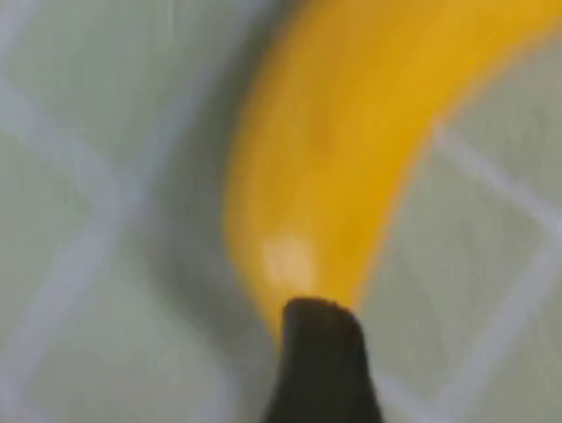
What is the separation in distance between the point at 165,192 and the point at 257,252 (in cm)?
3.7

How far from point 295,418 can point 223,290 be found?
0.151m

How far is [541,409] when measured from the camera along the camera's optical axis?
0.795ft

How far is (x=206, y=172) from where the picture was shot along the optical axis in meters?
0.236

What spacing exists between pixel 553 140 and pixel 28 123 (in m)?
0.113

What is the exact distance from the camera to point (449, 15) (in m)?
0.201

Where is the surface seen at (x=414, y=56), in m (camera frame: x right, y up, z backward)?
(0.024, 0.028, -0.201)

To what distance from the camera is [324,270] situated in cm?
20.5

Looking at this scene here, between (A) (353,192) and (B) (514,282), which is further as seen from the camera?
(B) (514,282)

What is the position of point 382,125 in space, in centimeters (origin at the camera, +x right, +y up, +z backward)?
(1.9, 1.6, -20.3)

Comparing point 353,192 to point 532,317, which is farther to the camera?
point 532,317

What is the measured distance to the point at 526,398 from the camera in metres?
0.242

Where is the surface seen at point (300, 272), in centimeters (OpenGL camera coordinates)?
(0.4, -1.1, -20.5)

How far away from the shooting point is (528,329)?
242 millimetres

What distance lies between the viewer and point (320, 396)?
0.299 feet

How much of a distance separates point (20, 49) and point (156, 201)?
0.044m

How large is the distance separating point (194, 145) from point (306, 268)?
4.6 centimetres

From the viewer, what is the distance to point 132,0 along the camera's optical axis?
233mm

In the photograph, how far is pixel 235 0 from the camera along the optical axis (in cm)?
23.5

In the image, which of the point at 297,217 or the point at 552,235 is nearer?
the point at 297,217
